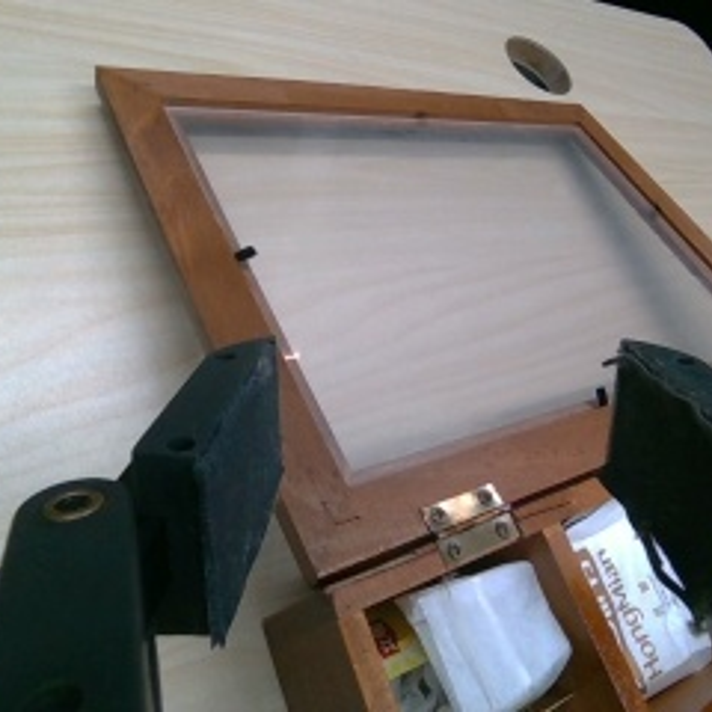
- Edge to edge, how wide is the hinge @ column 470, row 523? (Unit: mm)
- About 15 mm
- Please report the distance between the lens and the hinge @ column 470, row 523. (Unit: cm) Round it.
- About 16 cm
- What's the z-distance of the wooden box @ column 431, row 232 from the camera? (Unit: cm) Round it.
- About 28 cm
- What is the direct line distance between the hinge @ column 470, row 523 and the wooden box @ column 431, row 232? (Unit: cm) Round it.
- About 15 cm
